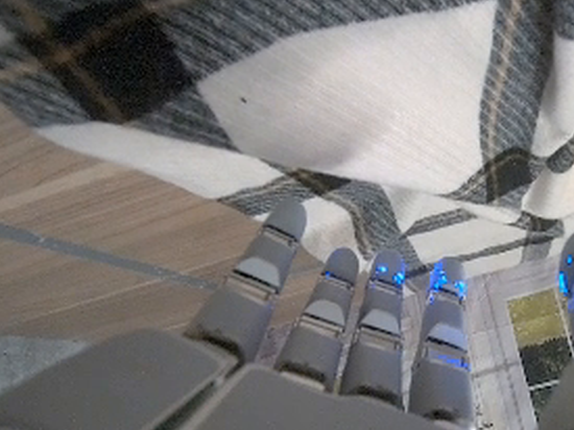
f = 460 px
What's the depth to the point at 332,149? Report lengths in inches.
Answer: 10
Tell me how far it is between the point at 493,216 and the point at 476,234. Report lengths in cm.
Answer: 11
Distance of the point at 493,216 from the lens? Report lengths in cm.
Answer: 37
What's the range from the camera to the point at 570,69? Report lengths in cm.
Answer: 20
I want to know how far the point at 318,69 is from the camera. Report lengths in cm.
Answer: 21
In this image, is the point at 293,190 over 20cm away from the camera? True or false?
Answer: True.
